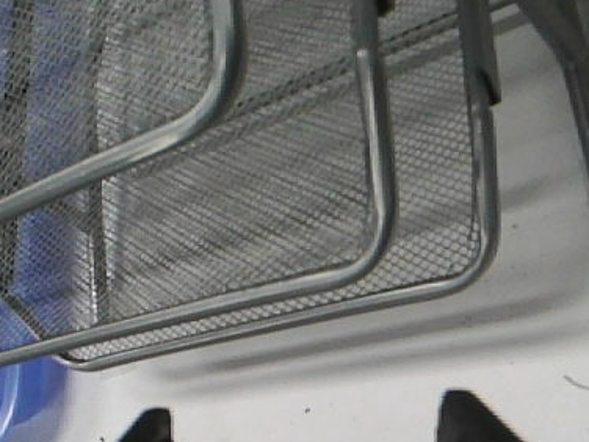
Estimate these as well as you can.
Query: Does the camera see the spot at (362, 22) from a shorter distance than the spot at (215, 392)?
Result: Yes
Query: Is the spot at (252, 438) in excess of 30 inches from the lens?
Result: No
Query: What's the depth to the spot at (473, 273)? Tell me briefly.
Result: The distance from the camera to the spot at (473, 273) is 9.6 inches.
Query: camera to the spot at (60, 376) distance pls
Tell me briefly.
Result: From the lens, the spot at (60, 376) is about 17.9 inches away.
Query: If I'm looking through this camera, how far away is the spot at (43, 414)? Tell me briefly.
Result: The depth of the spot at (43, 414) is 17.9 inches.
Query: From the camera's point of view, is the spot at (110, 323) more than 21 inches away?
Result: No
